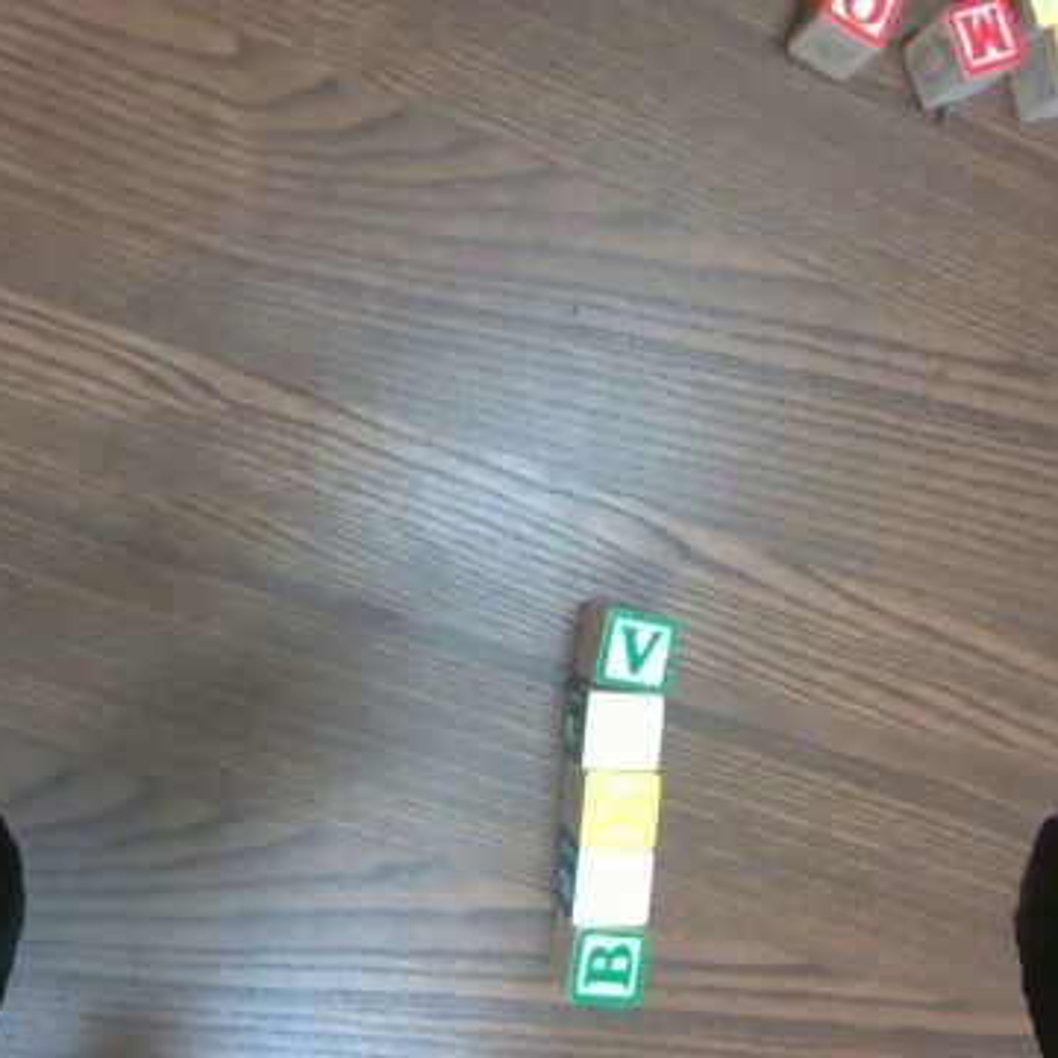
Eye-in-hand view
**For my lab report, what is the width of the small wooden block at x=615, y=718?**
That'd be about 3.6 cm.

